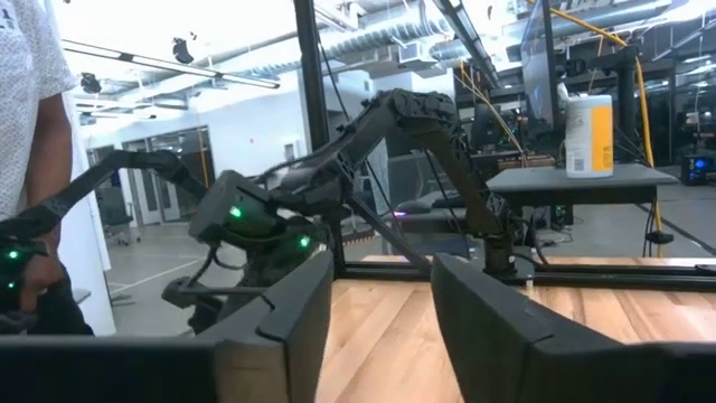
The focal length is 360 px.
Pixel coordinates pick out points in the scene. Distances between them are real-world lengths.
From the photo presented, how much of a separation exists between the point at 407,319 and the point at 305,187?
328mm

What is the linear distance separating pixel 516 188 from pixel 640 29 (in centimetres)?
426.7

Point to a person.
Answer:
[27, 168]

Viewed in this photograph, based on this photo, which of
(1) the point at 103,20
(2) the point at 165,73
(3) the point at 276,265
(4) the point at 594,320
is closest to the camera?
(3) the point at 276,265

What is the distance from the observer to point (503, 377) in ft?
0.220

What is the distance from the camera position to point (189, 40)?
4.258m

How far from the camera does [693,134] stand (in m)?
4.142

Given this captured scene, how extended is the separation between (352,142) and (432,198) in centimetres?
91.6

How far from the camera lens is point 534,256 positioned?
770 millimetres

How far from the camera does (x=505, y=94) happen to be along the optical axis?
148.23 inches

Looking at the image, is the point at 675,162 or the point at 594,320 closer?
the point at 594,320

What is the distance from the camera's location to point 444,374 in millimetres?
455

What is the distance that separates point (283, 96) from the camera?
4.919m

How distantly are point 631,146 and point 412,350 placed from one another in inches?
42.46

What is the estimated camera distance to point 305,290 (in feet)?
0.257

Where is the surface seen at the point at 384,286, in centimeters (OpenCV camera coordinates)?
(6.4, 17.4, 78.2)

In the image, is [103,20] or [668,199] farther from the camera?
[668,199]

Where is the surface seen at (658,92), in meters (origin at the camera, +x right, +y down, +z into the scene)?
(3.513, -1.298, 4.174)
